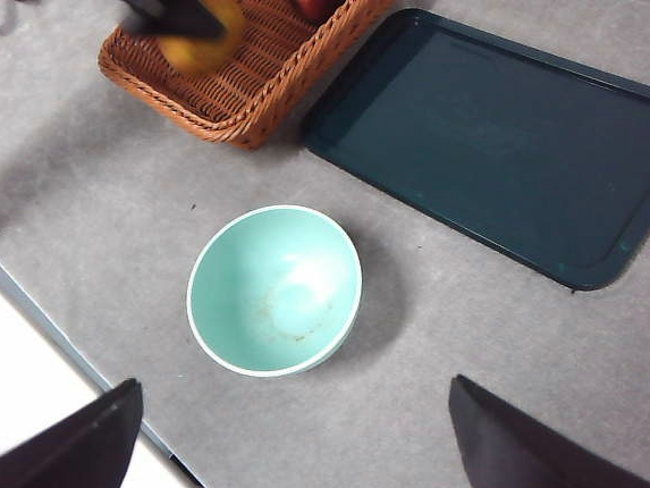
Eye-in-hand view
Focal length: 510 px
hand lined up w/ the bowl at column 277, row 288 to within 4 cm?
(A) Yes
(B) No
(B)
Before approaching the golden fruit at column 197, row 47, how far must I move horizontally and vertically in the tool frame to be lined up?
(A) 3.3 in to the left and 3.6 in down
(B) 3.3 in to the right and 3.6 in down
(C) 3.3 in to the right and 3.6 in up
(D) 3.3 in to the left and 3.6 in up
(D)
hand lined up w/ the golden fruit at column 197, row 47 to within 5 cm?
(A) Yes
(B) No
(B)
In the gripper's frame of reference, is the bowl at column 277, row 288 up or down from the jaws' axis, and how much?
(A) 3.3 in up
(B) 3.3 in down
(B)
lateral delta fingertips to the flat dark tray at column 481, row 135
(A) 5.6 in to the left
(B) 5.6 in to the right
(B)
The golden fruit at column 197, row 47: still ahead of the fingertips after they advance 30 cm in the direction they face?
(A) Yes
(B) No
(A)
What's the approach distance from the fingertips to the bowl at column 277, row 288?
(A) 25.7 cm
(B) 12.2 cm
(A)
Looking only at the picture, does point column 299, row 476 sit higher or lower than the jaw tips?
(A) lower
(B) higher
(A)
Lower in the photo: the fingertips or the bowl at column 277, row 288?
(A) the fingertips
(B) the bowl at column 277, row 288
(A)
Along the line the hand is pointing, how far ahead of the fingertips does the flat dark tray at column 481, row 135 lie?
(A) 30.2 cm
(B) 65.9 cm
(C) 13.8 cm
(A)
